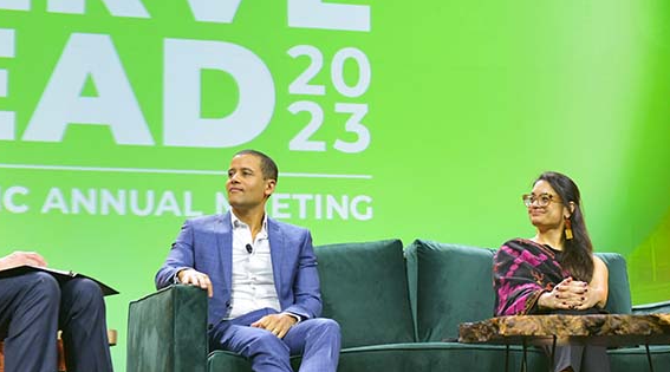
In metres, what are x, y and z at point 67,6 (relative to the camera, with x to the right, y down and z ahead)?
(-0.97, -0.66, 5.33)

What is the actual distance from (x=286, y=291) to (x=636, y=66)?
2166mm

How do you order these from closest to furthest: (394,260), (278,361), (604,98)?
(278,361) < (394,260) < (604,98)

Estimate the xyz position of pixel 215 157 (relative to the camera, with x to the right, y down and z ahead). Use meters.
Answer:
(-0.44, -0.11, 5.40)

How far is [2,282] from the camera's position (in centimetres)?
369

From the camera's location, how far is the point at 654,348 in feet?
14.8

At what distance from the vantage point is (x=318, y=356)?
4.01 m

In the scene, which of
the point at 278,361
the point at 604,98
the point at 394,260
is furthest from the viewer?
the point at 604,98

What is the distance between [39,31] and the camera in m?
5.28

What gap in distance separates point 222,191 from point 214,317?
42.3 inches

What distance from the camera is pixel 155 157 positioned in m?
5.34

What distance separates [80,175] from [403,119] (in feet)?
4.12

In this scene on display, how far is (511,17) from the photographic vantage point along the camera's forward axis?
581 centimetres

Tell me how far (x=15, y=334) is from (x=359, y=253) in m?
1.56

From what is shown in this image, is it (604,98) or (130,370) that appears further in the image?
(604,98)

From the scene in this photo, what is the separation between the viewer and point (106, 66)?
5.33 m

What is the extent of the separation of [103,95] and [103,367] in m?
1.67

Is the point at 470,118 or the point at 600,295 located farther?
the point at 470,118

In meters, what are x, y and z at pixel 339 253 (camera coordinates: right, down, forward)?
(0.02, 0.23, 4.90)

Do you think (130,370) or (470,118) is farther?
(470,118)

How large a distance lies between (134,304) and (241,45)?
133 centimetres

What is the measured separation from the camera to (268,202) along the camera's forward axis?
5.43 metres

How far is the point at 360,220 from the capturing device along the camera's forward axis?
5522 millimetres
